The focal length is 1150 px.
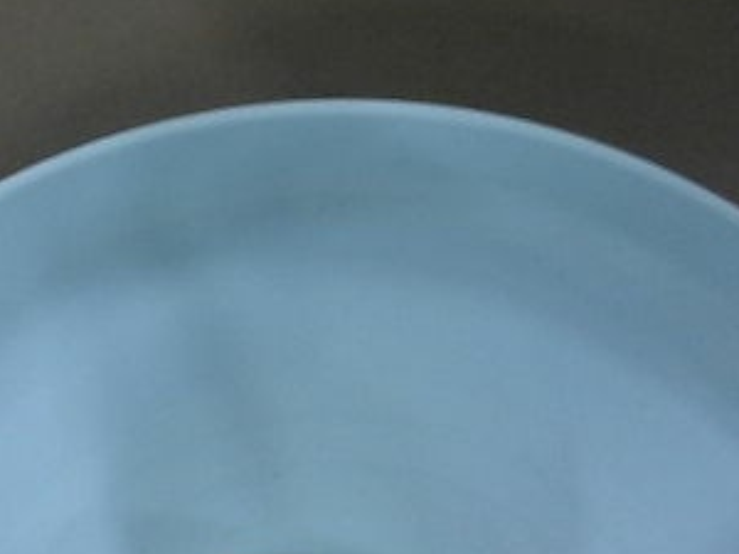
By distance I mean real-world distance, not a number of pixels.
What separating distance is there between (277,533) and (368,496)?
0.044ft

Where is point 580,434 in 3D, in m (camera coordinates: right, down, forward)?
(0.028, 0.021, 0.161)

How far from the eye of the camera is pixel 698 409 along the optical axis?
0.160 meters

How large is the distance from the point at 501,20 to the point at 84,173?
62 mm

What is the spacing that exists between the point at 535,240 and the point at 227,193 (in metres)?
0.041

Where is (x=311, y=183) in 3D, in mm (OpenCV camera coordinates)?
(-8, -12, 150)

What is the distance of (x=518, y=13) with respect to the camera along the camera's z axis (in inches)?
6.32

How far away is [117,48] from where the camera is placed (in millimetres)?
156

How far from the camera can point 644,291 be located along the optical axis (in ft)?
0.510

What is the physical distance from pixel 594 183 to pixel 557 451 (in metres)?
0.038

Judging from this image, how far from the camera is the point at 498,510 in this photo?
0.162 metres

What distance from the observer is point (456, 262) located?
15.6 cm

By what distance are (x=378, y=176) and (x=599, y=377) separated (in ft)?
0.135

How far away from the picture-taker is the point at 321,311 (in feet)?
0.516

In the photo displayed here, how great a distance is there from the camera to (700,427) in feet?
0.526

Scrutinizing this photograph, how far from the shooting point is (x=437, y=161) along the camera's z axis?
148mm

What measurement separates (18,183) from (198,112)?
31 millimetres

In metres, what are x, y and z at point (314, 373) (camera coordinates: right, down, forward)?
(-0.008, 0.013, 0.158)
